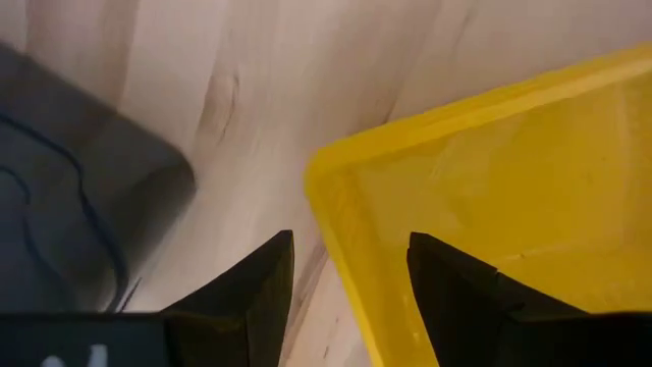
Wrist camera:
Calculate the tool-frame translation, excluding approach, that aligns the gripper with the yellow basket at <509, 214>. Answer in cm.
9.4 cm right / 2.4 cm down.
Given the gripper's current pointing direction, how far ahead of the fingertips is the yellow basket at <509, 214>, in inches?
About 2.8 in.
